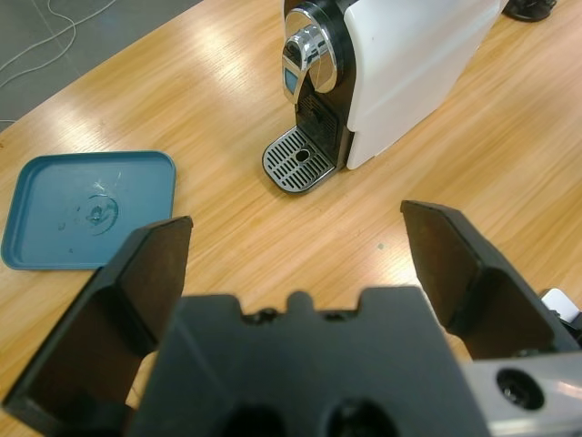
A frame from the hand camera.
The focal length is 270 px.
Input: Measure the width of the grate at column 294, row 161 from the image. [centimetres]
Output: 7.3 cm
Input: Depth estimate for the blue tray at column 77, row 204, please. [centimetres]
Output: 38.3 cm
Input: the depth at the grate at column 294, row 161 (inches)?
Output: 14.2 in
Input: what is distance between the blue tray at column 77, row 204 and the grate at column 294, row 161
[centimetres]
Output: 31.6 cm
